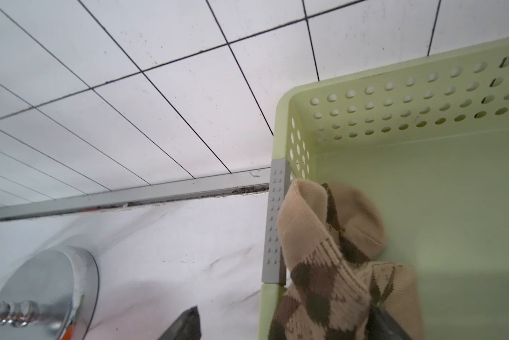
The distance separating the green basket at (468,81) from the fingertips is 202 mm.
